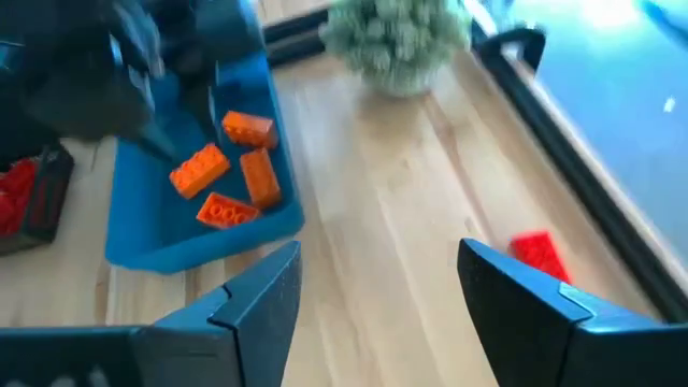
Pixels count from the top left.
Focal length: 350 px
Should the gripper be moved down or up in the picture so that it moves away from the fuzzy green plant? Down.
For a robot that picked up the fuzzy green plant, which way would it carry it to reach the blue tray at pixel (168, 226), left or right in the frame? Left.
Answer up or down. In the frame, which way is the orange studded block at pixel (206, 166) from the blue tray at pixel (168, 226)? Up.
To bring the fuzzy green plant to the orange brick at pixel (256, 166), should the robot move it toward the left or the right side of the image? Left.
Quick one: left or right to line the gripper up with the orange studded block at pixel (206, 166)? Left.
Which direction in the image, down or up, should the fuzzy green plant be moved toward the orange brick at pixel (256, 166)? Down.
